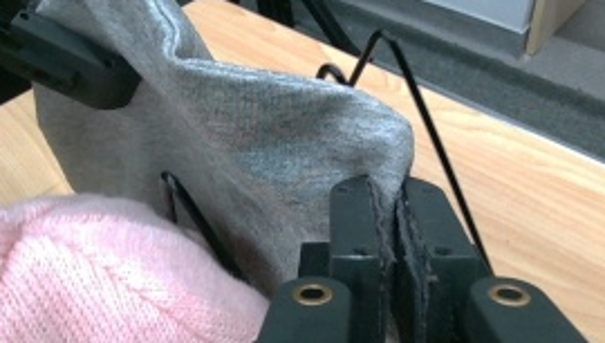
- From the camera's viewpoint, is the spot at pixel 88,272 closer in than the spot at pixel 276,3? (Y/N)
- Y.
- Please determine how far apart the spot at pixel 480,173 and the spot at pixel 276,3 are. Report lengths in centimeters. Answer in a sentence.
- As the crow flies, the spot at pixel 480,173 to the spot at pixel 276,3 is 130.5cm.
- What is the distance between the camera and the spot at pixel 189,328, in centimeters? Answer in a sentence.
- Along the camera's viewing axis, the spot at pixel 189,328 is 10.8cm out.
